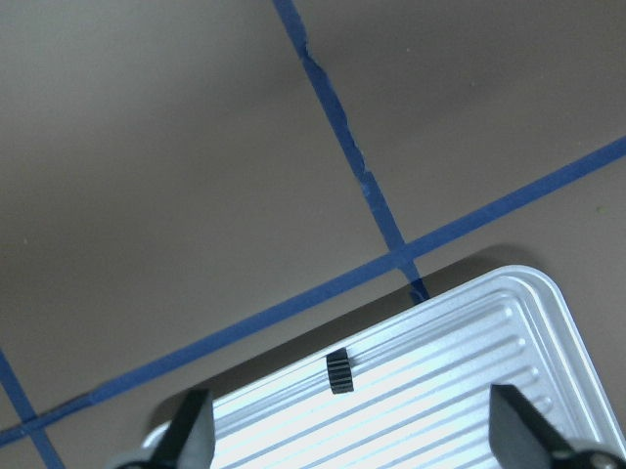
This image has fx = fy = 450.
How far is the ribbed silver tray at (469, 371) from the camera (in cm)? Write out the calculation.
Physical size ≈ 19.8 cm
Edges: (238, 390), (591, 359)
Size in pixels = √((591 − 238)² + (390 − 359)²) = 354 px
Distance from the camera = focal length × physical size ÷ size in pixels = 450 × 19.8 ÷ 354 = 25.2 cm
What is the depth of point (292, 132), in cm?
25.6
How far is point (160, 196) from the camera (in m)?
0.259
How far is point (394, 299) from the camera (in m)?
0.263
